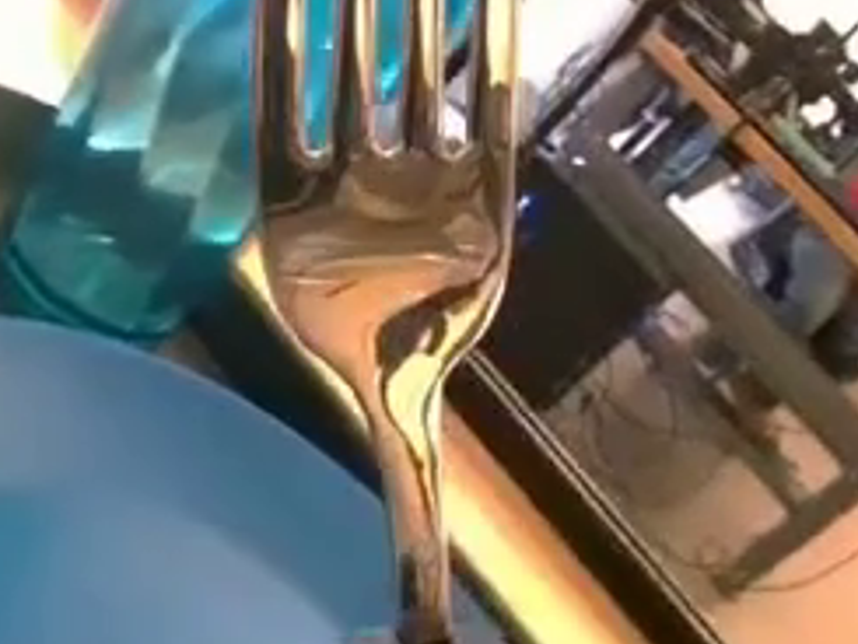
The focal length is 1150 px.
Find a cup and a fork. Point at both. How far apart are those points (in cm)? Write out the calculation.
Cup: pixel (131, 215), depth ~ 32.0 cm
Fork: pixel (386, 208), depth ~ 11.1 cm
Offset in the image plane ~ 7.6 cm
Depth offset = 32.0 - 11.1 = 20.9 cm
Total distance = sqrt(offset in the image plane**2 + depth offset**2) = sqrt(7.6**2 + 20.9**2) = 22.2 cm
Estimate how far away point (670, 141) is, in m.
3.201
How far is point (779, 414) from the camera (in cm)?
326.7
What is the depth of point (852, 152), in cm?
337.3
